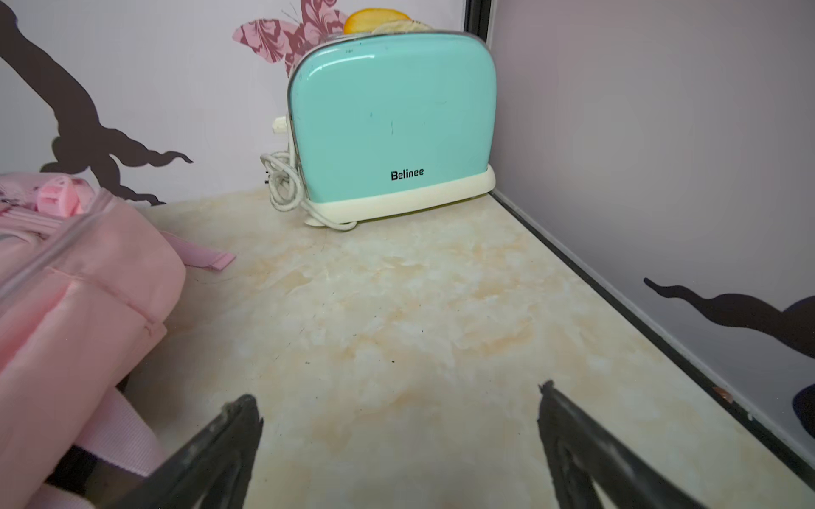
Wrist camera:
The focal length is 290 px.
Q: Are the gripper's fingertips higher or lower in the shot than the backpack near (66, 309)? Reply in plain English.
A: The gripper's fingertips are lower in the shot.
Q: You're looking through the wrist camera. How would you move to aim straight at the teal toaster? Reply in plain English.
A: The end effector points straight at the teal toaster after shifting 0.9cm left and 6.1cm up.
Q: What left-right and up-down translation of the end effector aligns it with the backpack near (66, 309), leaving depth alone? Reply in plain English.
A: Getting the TCP in line with the backpack takes 15.7cm left and 0.4cm up.
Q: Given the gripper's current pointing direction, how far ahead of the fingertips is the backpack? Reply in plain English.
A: The approach-axis offset between the TCP and the backpack is 4.4cm.
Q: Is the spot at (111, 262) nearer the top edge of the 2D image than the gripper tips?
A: Yes.
